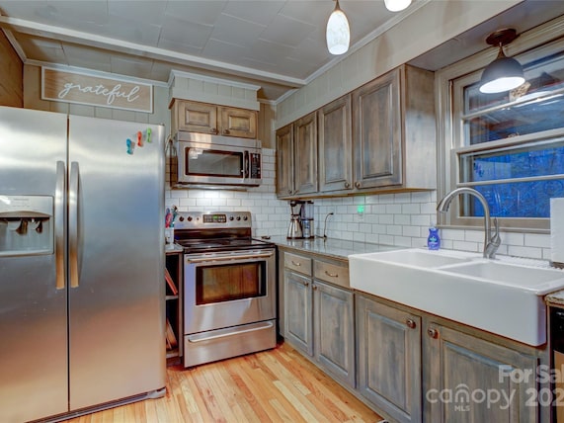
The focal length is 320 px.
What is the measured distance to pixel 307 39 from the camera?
235 cm

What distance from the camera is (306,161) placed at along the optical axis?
298 centimetres

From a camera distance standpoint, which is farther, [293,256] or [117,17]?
[293,256]

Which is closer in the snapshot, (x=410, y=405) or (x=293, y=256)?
(x=410, y=405)

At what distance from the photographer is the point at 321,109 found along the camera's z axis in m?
2.79

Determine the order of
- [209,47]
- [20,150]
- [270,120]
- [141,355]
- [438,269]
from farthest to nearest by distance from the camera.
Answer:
1. [270,120]
2. [209,47]
3. [141,355]
4. [20,150]
5. [438,269]

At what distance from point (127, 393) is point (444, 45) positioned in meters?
2.83

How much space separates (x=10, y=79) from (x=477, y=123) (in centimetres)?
322

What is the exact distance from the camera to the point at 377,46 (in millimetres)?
2217

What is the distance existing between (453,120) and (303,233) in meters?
1.68

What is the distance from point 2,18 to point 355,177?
2.52 meters

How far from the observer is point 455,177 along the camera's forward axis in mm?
2085

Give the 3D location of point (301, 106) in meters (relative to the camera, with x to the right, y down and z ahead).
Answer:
(0.19, -1.02, 3.13)

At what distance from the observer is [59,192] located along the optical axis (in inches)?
72.6

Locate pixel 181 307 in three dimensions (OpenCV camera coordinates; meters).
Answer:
(-0.77, 0.74, 2.49)

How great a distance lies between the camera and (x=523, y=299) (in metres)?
1.08

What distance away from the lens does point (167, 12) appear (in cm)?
204

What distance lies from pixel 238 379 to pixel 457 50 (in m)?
2.57

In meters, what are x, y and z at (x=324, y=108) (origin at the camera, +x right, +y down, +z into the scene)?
(0.36, -0.88, 2.75)

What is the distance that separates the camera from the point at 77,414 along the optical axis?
1.97m

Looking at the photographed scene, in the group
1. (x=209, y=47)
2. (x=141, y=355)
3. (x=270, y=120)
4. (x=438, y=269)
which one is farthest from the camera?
(x=270, y=120)

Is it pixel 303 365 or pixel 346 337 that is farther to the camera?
pixel 303 365

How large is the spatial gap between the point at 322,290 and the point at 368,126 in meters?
1.20
